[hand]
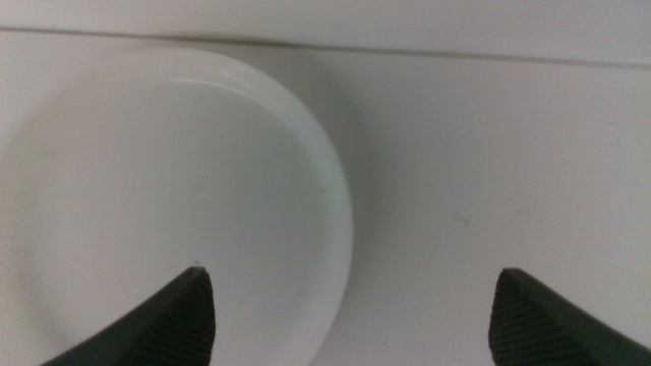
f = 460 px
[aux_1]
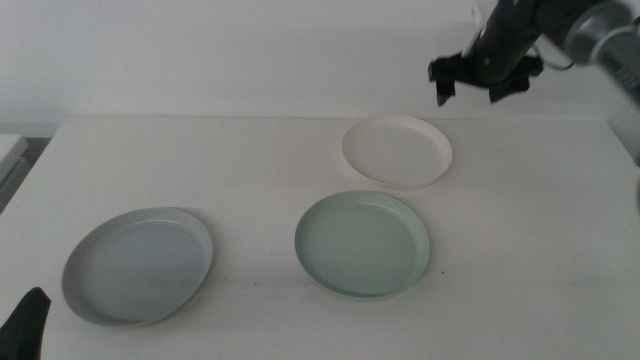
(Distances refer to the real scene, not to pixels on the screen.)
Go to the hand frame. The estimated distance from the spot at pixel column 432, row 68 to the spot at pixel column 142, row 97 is 7 inches.
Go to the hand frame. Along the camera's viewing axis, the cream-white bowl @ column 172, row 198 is 10 inches out.
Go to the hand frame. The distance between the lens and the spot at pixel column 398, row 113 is 10 inches.
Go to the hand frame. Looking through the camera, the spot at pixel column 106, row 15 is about 9 inches away.
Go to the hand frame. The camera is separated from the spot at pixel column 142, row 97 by 10 inches.
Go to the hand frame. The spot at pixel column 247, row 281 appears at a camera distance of 10 inches.
